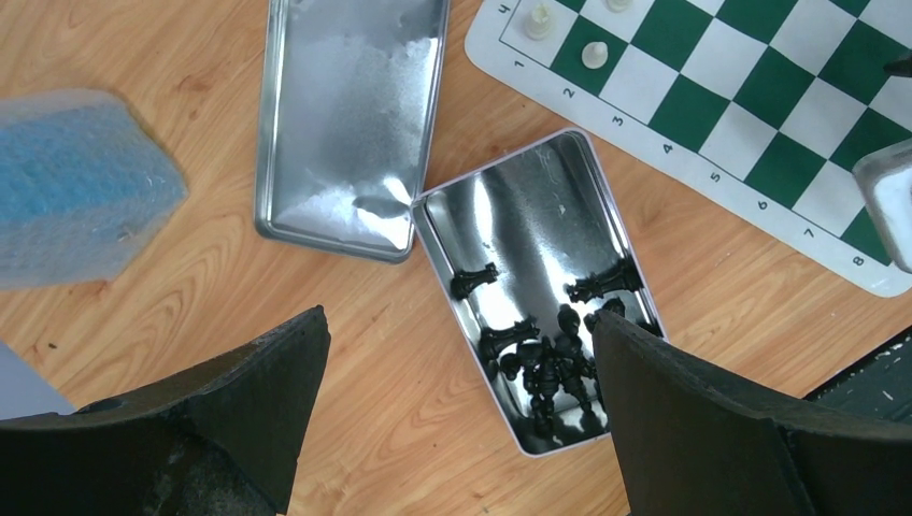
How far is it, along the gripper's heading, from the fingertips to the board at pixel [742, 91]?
18.8 centimeters
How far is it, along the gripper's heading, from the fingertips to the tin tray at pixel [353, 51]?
22.6 centimeters
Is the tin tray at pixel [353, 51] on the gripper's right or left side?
left
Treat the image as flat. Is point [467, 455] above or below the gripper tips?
below
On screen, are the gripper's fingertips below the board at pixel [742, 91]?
yes
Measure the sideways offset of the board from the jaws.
17.7 centimeters to the right
